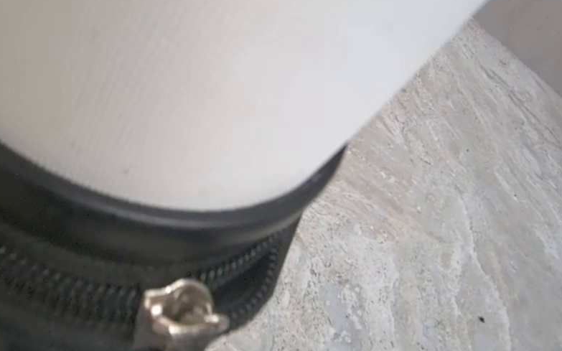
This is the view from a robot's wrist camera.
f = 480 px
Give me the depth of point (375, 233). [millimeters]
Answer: Roughly 290 mm
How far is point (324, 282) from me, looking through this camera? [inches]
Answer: Roughly 9.9 in
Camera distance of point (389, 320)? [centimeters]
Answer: Roughly 26.3 cm
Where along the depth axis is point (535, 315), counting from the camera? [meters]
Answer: Roughly 0.336 m
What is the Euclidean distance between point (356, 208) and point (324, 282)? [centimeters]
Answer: Roughly 5.5 cm
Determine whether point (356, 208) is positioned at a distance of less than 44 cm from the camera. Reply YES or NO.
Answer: YES
